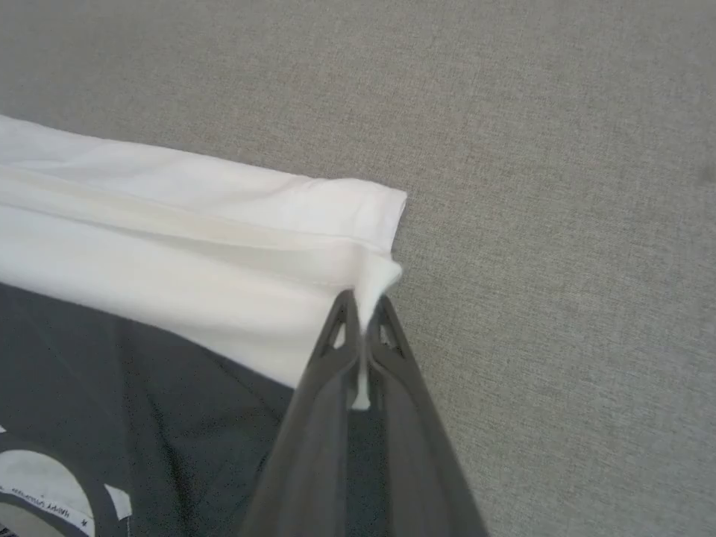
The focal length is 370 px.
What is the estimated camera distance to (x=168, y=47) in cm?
26.5

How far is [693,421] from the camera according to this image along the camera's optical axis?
0.162 meters

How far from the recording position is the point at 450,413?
177 mm

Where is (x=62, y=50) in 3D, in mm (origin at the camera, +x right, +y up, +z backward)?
(-246, 182, -287)

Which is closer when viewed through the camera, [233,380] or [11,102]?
[233,380]

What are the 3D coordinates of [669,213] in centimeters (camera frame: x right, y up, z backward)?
(15.7, 2.8, -18.4)

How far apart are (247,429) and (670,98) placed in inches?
11.44

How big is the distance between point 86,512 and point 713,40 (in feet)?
1.514

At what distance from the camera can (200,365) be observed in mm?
196

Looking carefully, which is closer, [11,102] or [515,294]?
[515,294]

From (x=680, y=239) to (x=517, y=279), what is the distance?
0.081 m

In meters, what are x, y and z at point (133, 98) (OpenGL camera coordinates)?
(-0.163, 0.123, -0.257)

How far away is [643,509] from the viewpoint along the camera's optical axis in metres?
0.158

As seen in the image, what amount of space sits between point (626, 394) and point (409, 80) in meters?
0.205

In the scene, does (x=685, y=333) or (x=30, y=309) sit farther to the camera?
(x=30, y=309)

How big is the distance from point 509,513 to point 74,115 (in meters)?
0.375

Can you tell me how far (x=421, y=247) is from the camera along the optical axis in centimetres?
19.6

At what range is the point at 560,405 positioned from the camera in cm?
17.1

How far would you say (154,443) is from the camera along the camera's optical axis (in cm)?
18.8

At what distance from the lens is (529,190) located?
19.6cm

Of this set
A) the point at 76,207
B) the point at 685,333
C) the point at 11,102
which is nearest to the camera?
the point at 685,333

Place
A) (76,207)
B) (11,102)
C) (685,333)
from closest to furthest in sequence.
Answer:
(685,333) < (76,207) < (11,102)

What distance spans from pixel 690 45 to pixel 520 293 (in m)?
0.189
